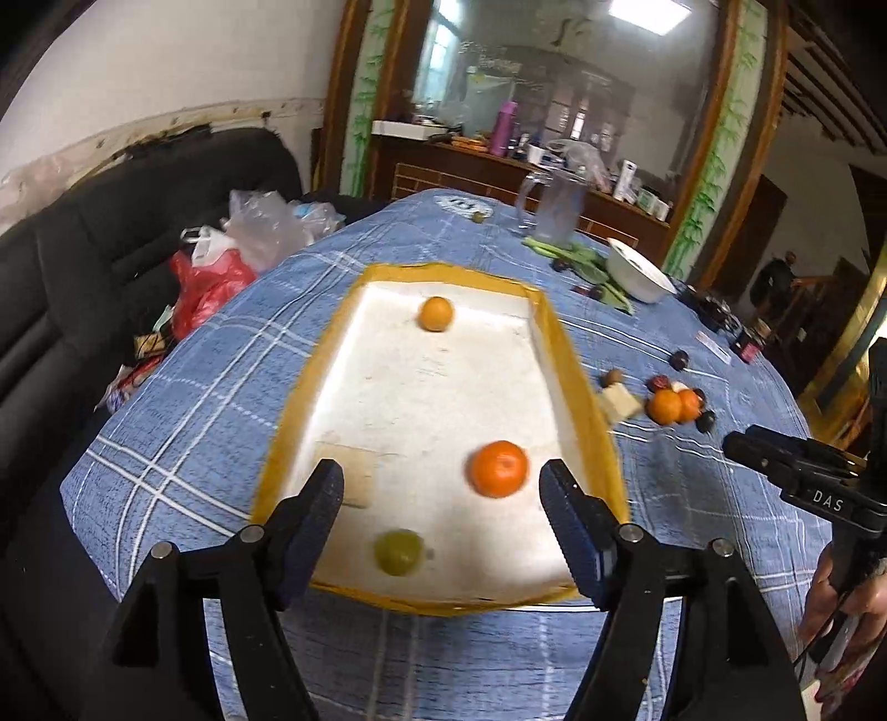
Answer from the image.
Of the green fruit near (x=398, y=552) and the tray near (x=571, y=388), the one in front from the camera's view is the green fruit.
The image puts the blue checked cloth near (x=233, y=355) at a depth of 9 inches.
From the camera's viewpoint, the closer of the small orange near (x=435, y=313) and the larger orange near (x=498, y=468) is the larger orange.
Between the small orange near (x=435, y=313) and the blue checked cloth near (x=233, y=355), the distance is 7 inches.
